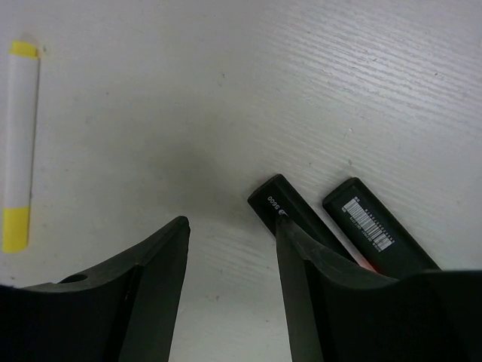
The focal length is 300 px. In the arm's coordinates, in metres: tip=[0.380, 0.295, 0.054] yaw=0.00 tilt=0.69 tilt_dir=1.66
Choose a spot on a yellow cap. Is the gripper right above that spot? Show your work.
Yellow cap: at (16, 218)
Where the gripper would land: (236, 209)
Offset right in the picture: about -0.131 m
Offset up in the picture: about -0.005 m
Picture right, in the arm's axes = (cos(yaw), sin(yaw)) = (cos(0.00), sin(0.00)) = (1.000, 0.000)
Picture up, in the arm's axes = (-sin(yaw), cos(yaw)) = (0.000, 1.000)
Move = offset right * picture right + offset up * picture up = -0.131 * (1.000, 0.000) + (-0.005) * (0.000, 1.000) = (-0.131, -0.005) m
New position = tip + move = (0.380, 0.295) + (-0.131, -0.005) = (0.249, 0.290) m
Length of the move = sqrt((-0.131)^2 + (-0.005)^2) = 0.131 m
Lined up (within 0.02 m)? 0.131 >= 0.02, so no
